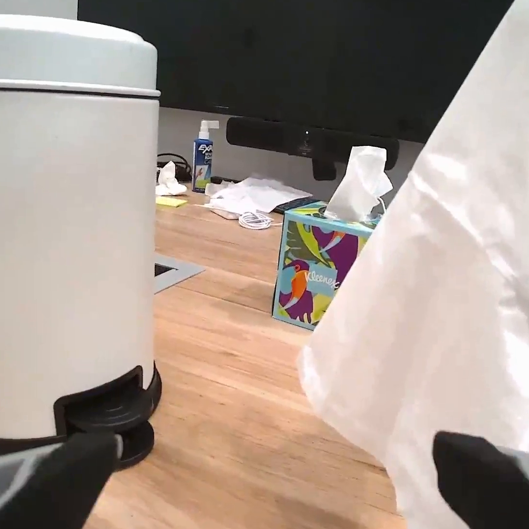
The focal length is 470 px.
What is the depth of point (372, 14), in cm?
104.1
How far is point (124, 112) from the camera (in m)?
0.259
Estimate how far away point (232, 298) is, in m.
0.612
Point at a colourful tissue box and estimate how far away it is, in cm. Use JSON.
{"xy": [319, 247], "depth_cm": 50.9}
